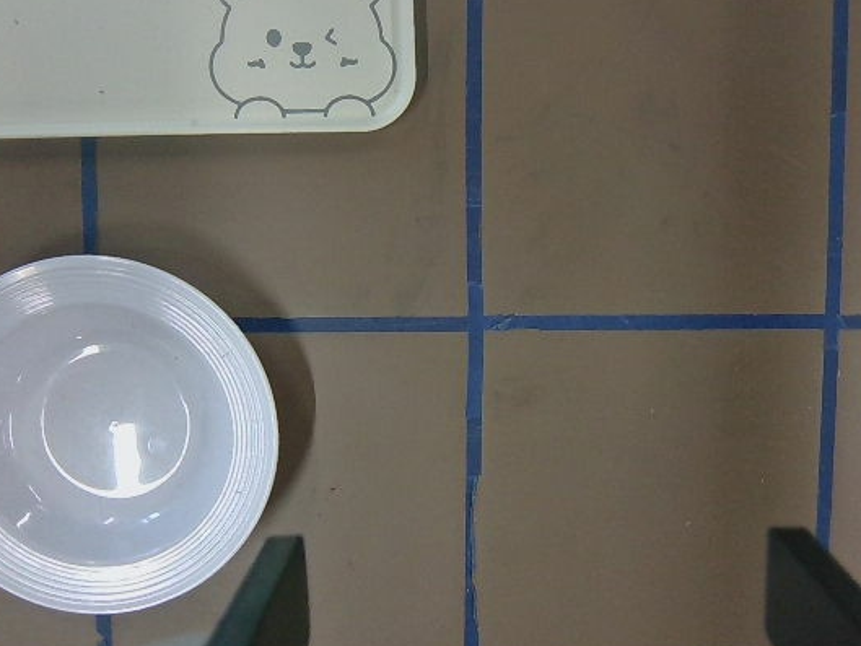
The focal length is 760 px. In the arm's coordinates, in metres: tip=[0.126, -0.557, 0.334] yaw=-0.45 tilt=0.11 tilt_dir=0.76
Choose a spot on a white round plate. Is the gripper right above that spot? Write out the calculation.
White round plate: at (116, 415)
Going straight down, the gripper lands at: (476, 359)
Offset right in the picture ≈ -0.233 m
Offset up in the picture ≈ -0.029 m
Picture right, in the arm's axes = (cos(yaw), sin(yaw)) = (cos(-0.45), sin(-0.45)) = (0.900, -0.435)
Picture up, in the arm's axes = (-sin(yaw), cos(yaw)) = (0.435, 0.900)
Move = offset right · picture right + offset up · picture up = -0.233 · (0.900, -0.435) + (-0.029) · (0.435, 0.900) = (-0.222, 0.075) m
Target = tip + move = (0.126, -0.557) + (-0.222, 0.075) = (-0.096, -0.482) m
Length of the move = √((-0.222)² + 0.075²) = 0.234 m
Lined up (within 0.02 m)? 0.234 ≥ 0.02, so no
